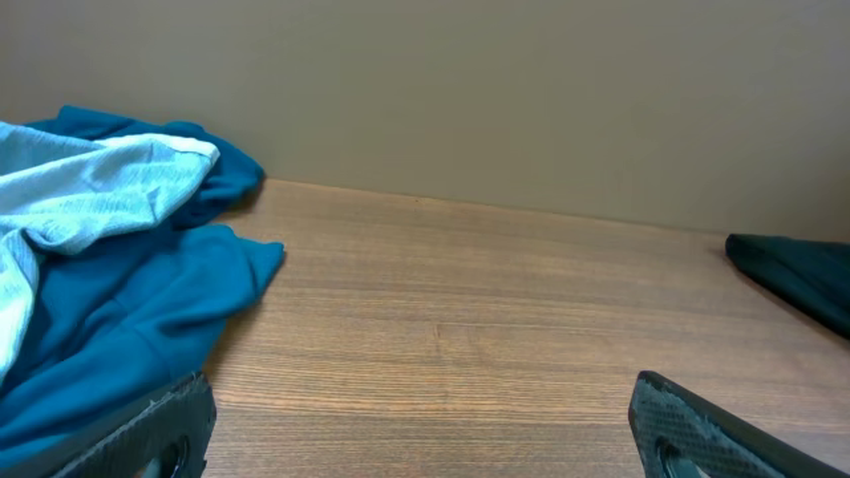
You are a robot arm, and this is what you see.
Query: Compute the distance along the gripper's forward axis from the finger tips to the denim at column 92, row 186. A rough figure will do.
Result: 30 centimeters
Query: What's the distance from the claw tips to the teal cloth at column 133, row 319? A rough figure will do.
Result: 27 centimeters
Query: Say whether the arm needs to shift left or right to align with the denim at column 92, row 186.
Result: left
